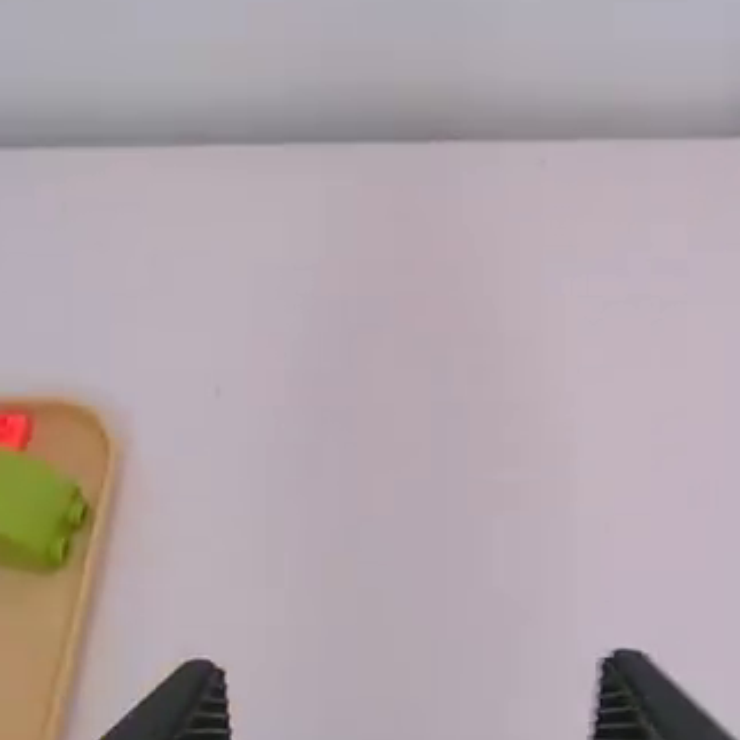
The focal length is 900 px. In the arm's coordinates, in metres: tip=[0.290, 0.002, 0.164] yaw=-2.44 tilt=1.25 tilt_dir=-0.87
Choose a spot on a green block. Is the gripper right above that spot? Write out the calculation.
Green block: pixel (19, 509)
Going straight down, the gripper lands: below the image
Offset right in the image: about -0.141 m
Offset up in the image: about 0.149 m
Image right, in the arm's axes = (cos(yaw), sin(yaw)) = (cos(-2.44), sin(-2.44)) = (-0.764, -0.645)
Image up, in the arm's axes = (-sin(yaw), cos(yaw)) = (0.645, -0.764)
Move = offset right * image right + offset up * image up = -0.141 * (-0.764, -0.645) + 0.149 * (0.645, -0.764) = (0.204, -0.023) m
New position = tip + move = (0.290, 0.002) + (0.204, -0.023) = (0.494, -0.021) m
Distance to move = sqrt(0.204^2 + (-0.023)^2) = 0.205 m
Lined up (within 0.02 m)? 0.205 >= 0.02, so no
